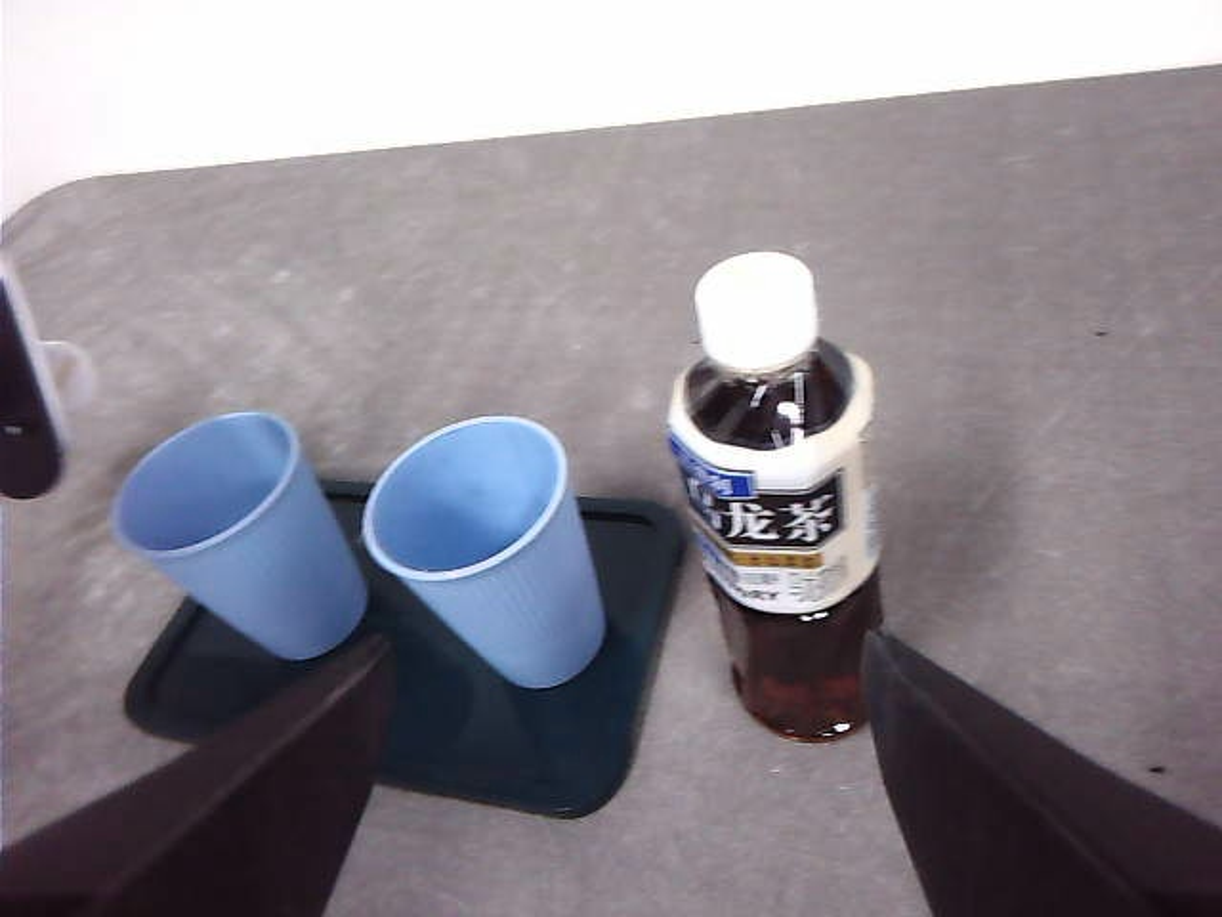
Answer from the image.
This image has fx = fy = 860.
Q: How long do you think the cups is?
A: ~12.2cm.
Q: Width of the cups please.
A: ~7.5cm.
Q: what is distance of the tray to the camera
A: ~36.3cm.
